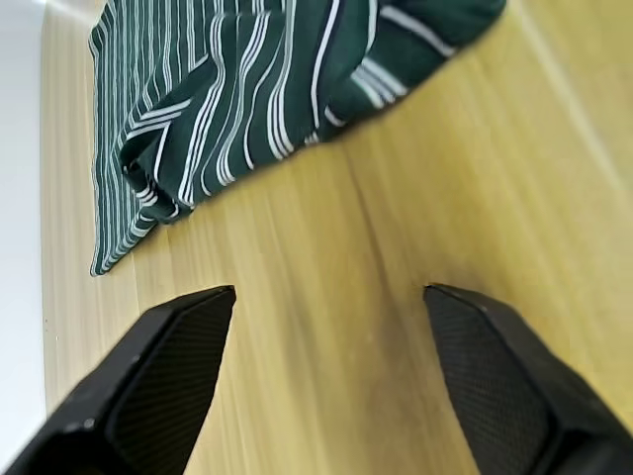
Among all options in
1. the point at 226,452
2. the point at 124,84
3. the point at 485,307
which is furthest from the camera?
the point at 124,84

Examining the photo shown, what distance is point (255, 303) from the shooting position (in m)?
0.171

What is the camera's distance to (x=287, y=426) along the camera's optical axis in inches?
6.02

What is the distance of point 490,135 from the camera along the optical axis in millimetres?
99

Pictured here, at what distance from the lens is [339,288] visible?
0.135 metres

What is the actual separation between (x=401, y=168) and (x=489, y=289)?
5.4 cm

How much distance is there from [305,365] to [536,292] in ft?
0.333

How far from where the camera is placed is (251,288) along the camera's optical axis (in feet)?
0.570

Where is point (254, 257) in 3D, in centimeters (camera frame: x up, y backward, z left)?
(0.0, -17.3, 3.9)

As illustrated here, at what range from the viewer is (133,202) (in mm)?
262

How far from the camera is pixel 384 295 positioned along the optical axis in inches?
4.77

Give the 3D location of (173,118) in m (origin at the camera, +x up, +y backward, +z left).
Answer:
(0.095, -0.204, 0.101)

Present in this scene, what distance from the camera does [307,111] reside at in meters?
0.133

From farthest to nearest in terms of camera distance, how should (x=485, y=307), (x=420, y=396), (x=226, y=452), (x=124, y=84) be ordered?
1. (x=124, y=84)
2. (x=226, y=452)
3. (x=420, y=396)
4. (x=485, y=307)

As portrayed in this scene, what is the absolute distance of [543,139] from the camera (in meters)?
0.091

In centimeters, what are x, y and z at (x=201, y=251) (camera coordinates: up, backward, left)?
(0.4, -20.9, 8.4)

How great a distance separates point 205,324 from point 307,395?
8.6 cm

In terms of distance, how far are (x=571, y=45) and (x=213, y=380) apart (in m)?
0.143

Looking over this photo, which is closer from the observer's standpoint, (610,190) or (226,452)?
(610,190)

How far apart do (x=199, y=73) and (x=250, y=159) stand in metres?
0.088

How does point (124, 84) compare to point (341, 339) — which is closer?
point (341, 339)

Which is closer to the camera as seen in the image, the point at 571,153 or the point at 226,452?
the point at 571,153

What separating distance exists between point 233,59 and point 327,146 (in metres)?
0.089
